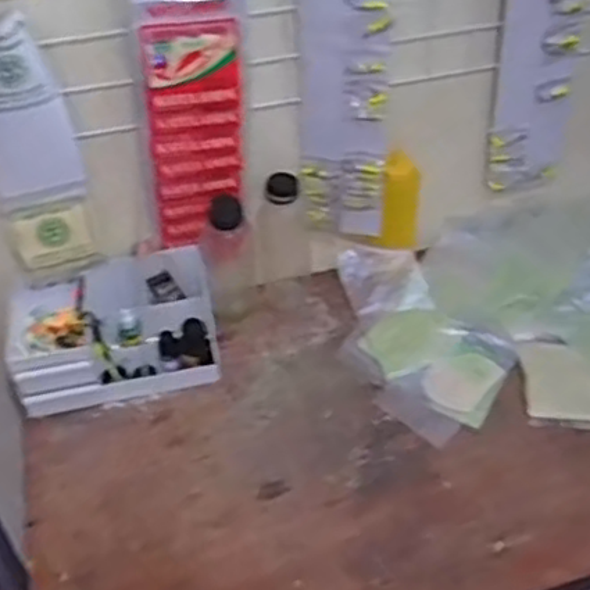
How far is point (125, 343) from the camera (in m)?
0.961
